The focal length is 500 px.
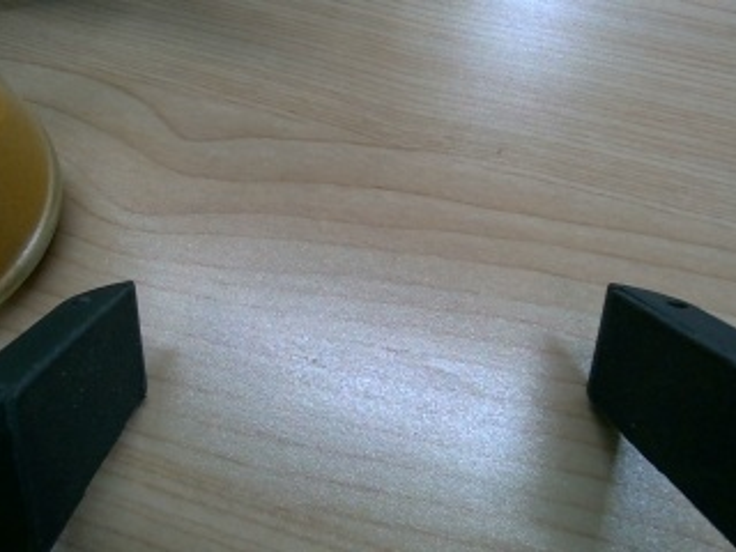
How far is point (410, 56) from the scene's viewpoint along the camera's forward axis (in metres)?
0.146

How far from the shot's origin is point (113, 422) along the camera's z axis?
0.222 ft

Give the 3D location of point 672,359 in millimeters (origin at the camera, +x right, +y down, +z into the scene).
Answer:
(41, 11, 71)

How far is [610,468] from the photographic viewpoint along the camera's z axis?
0.087 meters

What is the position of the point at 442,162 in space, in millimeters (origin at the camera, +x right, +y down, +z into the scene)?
(18, -29, 128)

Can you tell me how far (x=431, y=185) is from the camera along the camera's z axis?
12.4 cm

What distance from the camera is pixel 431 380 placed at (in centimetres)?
9.7

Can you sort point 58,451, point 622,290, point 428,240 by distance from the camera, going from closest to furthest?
point 58,451, point 622,290, point 428,240

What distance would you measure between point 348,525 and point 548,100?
119mm

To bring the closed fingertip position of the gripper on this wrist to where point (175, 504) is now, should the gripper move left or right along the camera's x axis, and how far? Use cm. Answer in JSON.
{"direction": "left", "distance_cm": 2.8}

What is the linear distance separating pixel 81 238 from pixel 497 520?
0.102 metres

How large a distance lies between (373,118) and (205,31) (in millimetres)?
59

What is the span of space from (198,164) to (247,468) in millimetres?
74

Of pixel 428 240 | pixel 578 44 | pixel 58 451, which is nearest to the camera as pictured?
pixel 58 451

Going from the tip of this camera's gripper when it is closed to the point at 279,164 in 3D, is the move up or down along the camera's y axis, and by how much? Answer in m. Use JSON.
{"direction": "up", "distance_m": 0.034}

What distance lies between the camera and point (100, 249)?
0.347 feet

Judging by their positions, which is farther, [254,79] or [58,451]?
[254,79]

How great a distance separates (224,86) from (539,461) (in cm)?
11.8

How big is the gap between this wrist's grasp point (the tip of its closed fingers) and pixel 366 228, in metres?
0.018

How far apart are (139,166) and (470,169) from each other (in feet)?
0.271

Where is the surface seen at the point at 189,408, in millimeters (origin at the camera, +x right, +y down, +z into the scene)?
(-32, 23, 86)

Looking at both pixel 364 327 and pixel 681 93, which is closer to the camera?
pixel 364 327

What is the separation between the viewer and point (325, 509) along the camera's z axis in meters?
0.085

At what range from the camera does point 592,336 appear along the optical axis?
10.1cm

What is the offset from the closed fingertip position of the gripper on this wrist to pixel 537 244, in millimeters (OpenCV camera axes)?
(40, -14, 5)

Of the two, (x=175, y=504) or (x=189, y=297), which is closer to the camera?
(x=175, y=504)

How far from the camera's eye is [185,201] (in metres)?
0.116
